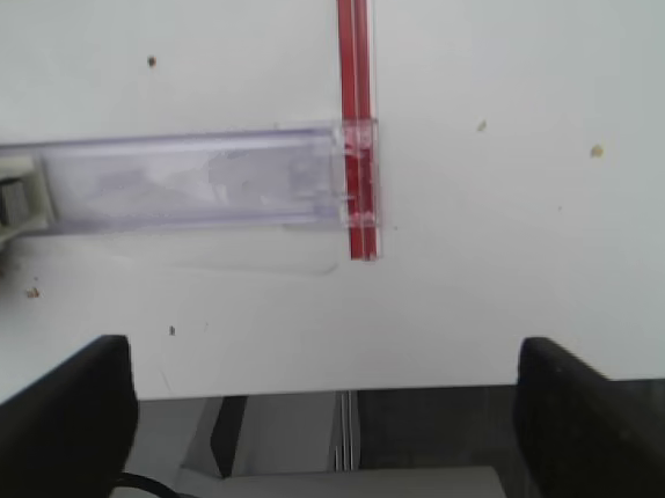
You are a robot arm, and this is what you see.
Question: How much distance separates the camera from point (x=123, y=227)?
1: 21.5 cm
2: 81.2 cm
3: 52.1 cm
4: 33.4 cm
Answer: 1

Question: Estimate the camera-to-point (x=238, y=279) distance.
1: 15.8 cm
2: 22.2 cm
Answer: 2

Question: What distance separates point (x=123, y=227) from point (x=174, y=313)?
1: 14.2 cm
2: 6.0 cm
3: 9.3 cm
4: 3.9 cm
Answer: 4

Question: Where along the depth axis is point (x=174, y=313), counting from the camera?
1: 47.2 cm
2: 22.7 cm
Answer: 2

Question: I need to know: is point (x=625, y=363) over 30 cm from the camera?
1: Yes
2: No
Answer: 2

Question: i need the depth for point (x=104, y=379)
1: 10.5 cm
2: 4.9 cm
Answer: 1

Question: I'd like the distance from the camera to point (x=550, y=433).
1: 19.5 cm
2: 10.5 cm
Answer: 2

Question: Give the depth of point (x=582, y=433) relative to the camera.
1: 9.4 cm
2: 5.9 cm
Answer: 1

